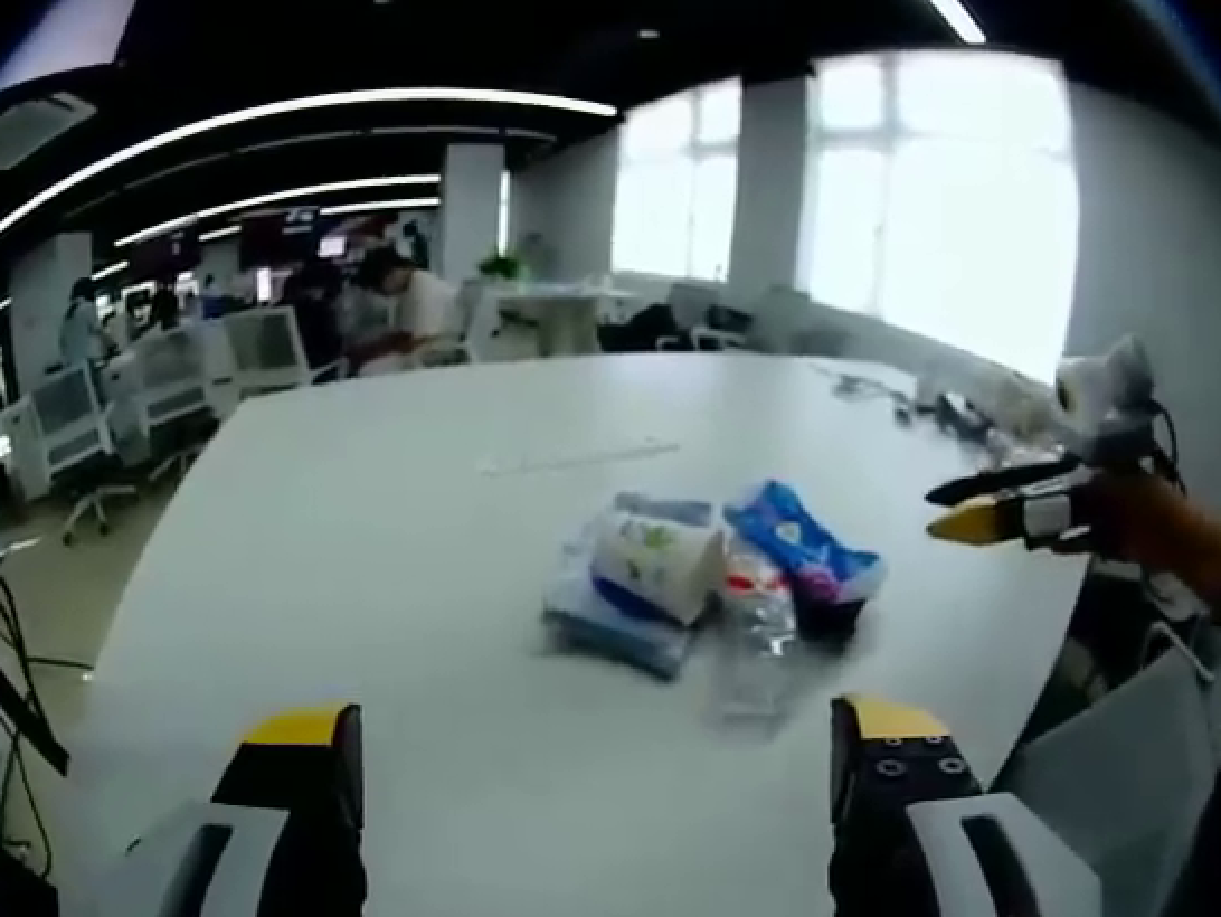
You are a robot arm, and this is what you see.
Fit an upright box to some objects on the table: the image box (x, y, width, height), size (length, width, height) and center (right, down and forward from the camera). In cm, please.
1. clear plastic bottle: [718, 539, 80, 179]; [10.6, 4.7, 5.6]; [10.1, 11.8, 31.3] cm

